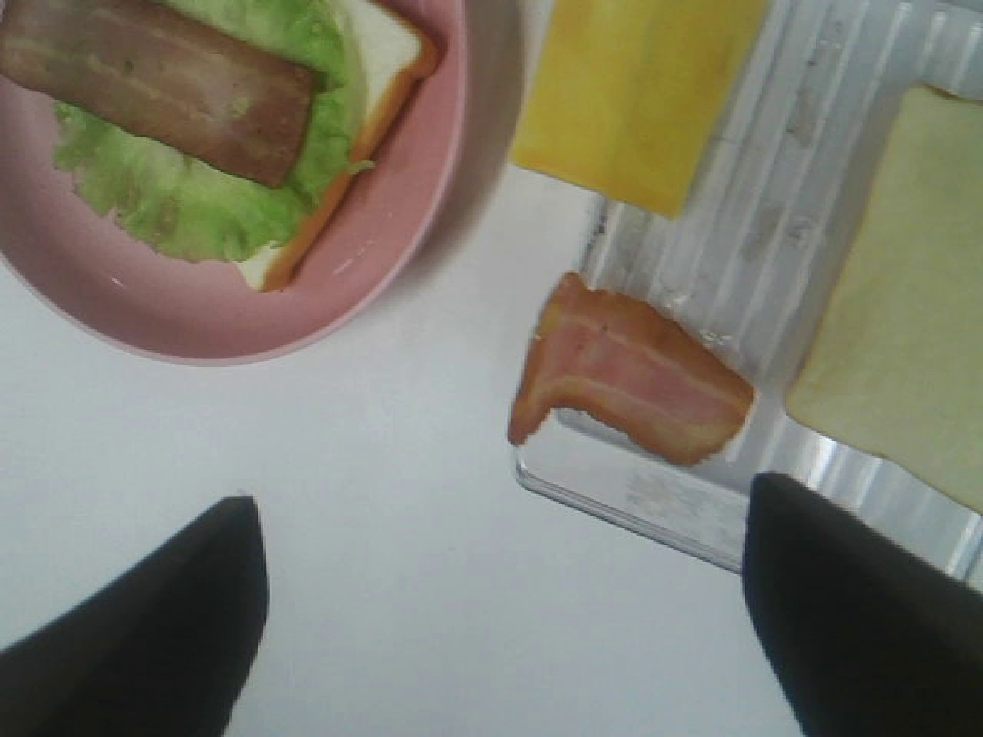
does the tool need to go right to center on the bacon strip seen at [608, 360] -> yep
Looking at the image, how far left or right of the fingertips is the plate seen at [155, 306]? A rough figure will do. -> 5 in to the left
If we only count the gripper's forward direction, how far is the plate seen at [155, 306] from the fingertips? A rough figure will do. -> 7 in
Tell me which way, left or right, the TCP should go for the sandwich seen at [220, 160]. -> left
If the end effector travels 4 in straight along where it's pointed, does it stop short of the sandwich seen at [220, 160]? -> yep
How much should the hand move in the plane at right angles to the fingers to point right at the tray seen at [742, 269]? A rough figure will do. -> 3 in to the right / 0 in up
